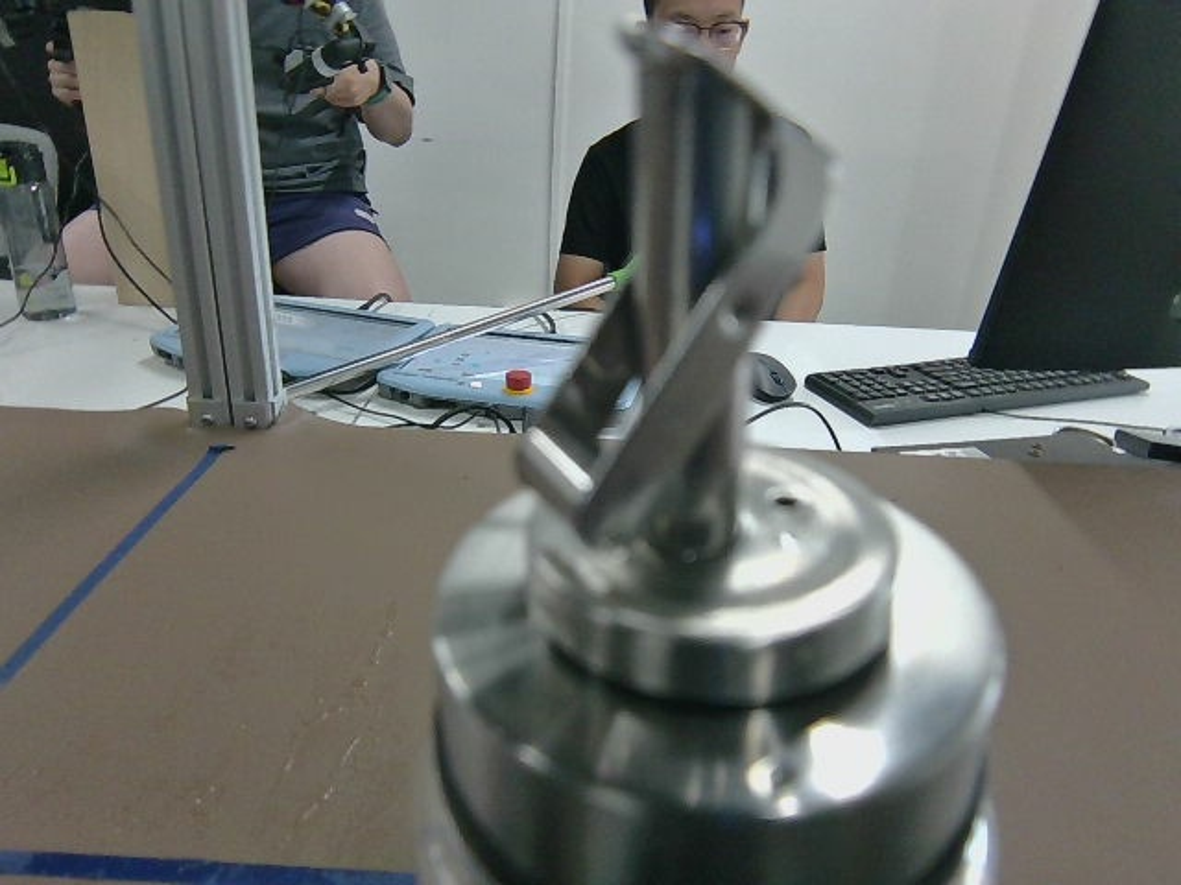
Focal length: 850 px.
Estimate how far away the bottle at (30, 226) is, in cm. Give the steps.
Physical size ≈ 23.2 cm
Edge pixels: (14, 142), (48, 317)
Apparent size = √((48 - 14)² + (317 - 142)²) = 178 px
Depth = focal length × physical size / apparent size = 850 × 23.2 / 178 = 110.8 cm
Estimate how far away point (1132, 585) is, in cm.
52.2
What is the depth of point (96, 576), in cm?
47.9
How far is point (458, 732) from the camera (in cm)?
15.9
